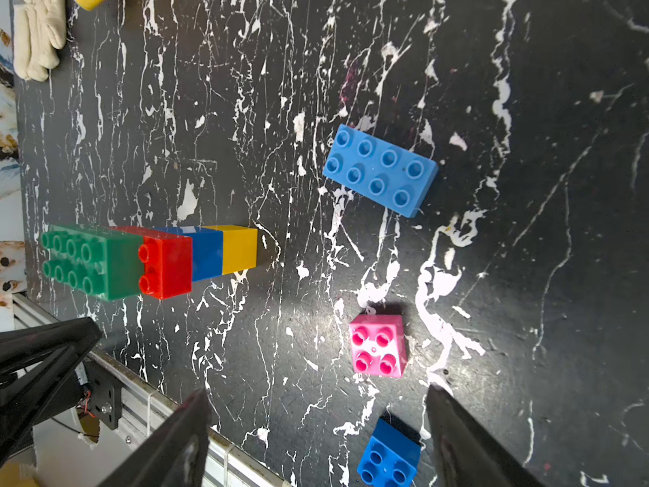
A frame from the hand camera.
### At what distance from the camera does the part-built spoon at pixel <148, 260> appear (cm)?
I'd say 14.7 cm.

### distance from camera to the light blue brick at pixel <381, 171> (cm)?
Looks like 16.2 cm.

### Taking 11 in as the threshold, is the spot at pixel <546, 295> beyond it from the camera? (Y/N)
N

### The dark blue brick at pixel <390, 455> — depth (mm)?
About 174 mm from the camera.

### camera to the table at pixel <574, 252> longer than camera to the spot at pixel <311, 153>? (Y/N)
N

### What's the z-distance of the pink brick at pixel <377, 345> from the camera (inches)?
It's roughly 6.7 in from the lens.

